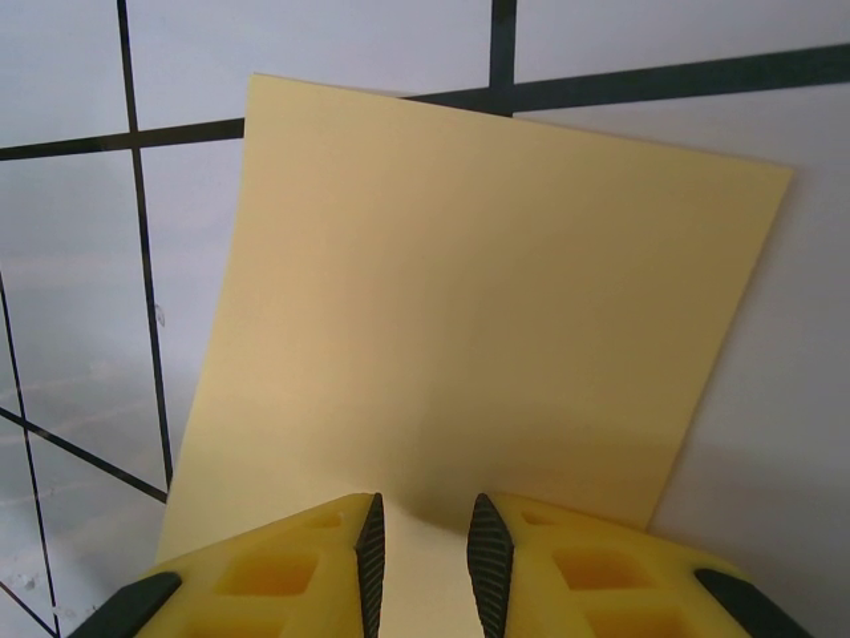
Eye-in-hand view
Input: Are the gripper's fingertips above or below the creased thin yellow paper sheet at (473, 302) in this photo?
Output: below
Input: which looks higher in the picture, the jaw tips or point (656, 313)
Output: point (656, 313)
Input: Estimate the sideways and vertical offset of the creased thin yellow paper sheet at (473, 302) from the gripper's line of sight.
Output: 0.006 m to the right / 0.037 m up
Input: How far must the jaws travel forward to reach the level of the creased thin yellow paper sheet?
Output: 0.010 m
